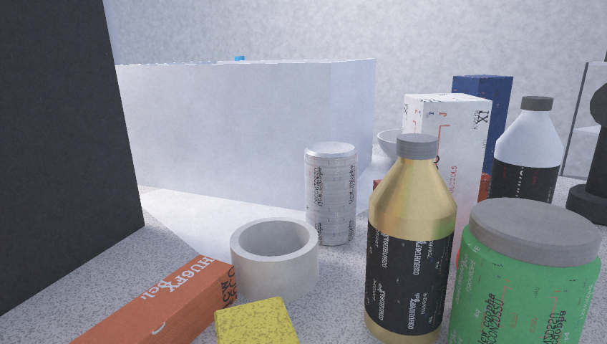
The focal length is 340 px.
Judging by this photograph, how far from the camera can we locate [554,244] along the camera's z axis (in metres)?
0.200

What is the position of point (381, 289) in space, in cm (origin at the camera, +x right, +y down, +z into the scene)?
(6.3, 9.4, 27.5)

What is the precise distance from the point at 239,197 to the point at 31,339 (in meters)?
0.321

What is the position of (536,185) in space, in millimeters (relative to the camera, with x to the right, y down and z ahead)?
(263, 16, 387)

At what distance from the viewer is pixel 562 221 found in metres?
0.228

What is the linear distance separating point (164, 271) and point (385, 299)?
9.93 inches

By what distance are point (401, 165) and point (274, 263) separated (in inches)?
5.90

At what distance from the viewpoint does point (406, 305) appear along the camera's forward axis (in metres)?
0.268

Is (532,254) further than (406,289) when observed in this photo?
No

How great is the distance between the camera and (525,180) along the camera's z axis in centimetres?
38.9

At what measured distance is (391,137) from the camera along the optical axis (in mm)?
816

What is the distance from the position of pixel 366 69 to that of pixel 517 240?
49.1cm

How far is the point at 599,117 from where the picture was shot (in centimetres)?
45.4

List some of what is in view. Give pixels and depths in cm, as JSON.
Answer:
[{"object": "jar", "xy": [524, 274], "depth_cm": 20.7}, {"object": "bottle", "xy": [409, 246], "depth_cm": 25.2}, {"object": "can", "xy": [331, 190], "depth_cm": 40.6}]

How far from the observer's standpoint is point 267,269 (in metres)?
0.324

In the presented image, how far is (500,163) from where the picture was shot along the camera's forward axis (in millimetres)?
407

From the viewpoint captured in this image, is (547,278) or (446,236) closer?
(547,278)

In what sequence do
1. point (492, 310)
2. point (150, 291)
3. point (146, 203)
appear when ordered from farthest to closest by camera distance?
point (146, 203)
point (150, 291)
point (492, 310)
